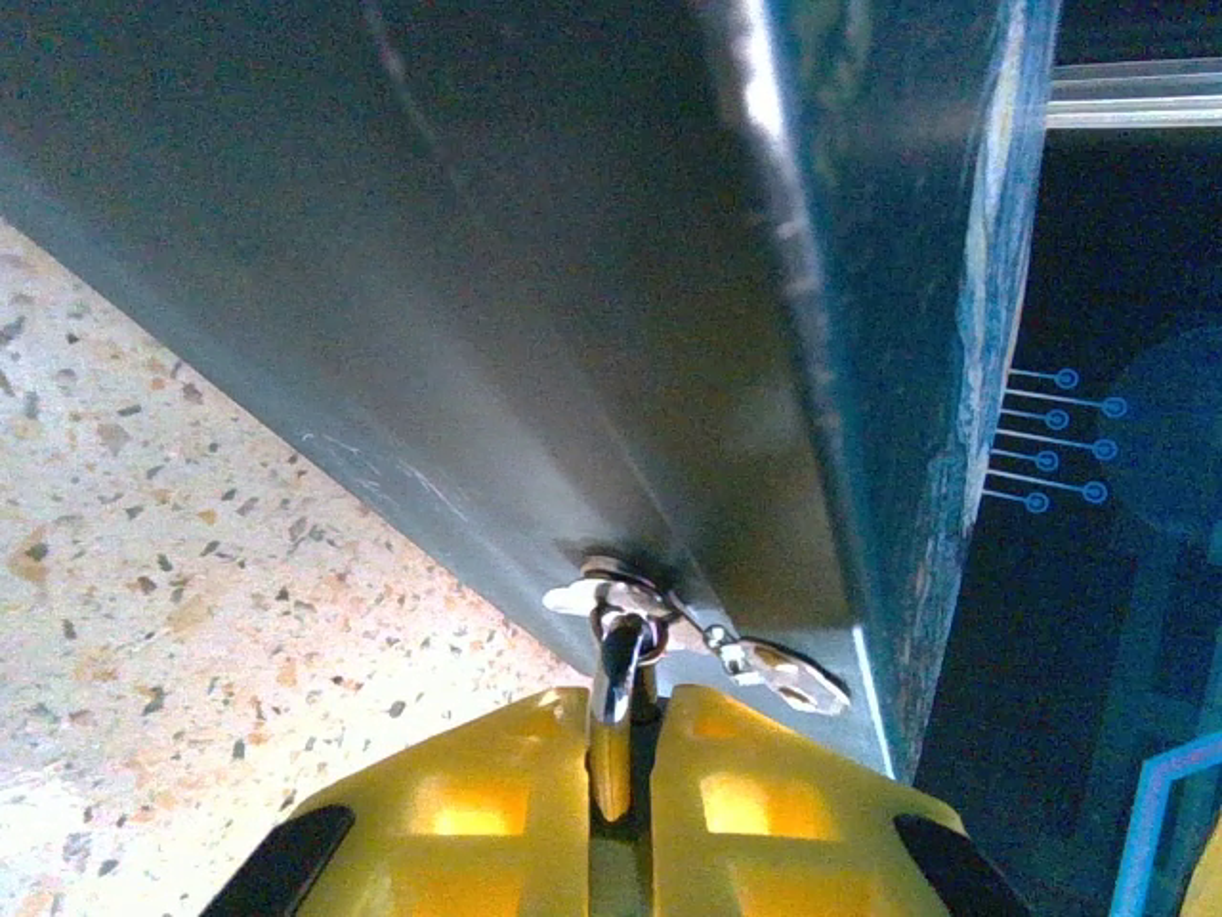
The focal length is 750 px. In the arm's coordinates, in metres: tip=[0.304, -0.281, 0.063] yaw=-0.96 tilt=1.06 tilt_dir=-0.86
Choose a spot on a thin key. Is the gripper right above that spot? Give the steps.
Thin key: pixel (608, 723)
Spot straight below the gripper: (341, 614)
Offset right in the picture ≈ -0.011 m (as if seen from straight overhead; perspective puts the point's pixel right of the landing spot)
Offset up in the picture ≈ 0.012 m (as if seen from straight overhead; perspective puts the point's pixel below the landing spot)
Picture right, in the arm's axes = (cos(yaw), sin(yaw)) = (cos(-0.96), sin(-0.96)) = (0.574, -0.819)
Picture up, in the arm's axes = (-sin(yaw), cos(yaw)) = (0.819, 0.574)
Move = offset right · picture right + offset up · picture up = -0.011 · (0.574, -0.819) + 0.012 · (0.819, 0.574) = (0.004, 0.016) m
Goal = tip + move = (0.304, -0.281) + (0.004, 0.016) = (0.308, -0.265) m
Length of the move = √(0.004² + 0.016²) = 0.016 m
Lined up (within 0.02 m)? 0.016 < 0.02, so yes
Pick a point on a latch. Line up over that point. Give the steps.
Latch: pixel (615, 598)
Spot straight below the gripper: (341, 614)
Offset right in the picture ≈ 0.000 m
Offset up in the picture ≈ 0.018 m
Picture right, in the arm's axes = (cos(yaw), sin(yaw)) = (cos(-0.96), sin(-0.96)) = (0.574, -0.819)
Picture up, in the arm's axes = (-sin(yaw), cos(yaw)) = (0.819, 0.574)
Move = offset right · picture right + offset up · picture up = 0.000 · (0.574, -0.819) + 0.018 · (0.819, 0.574) = (0.015, 0.010) m
Goal = tip + move = (0.304, -0.281) + (0.015, 0.010) = (0.319, -0.271) m
Length of the move = √(0.015² + 0.010²) = 0.018 m
Already lined up (within 0.02 m)? 0.018 < 0.02, so yes
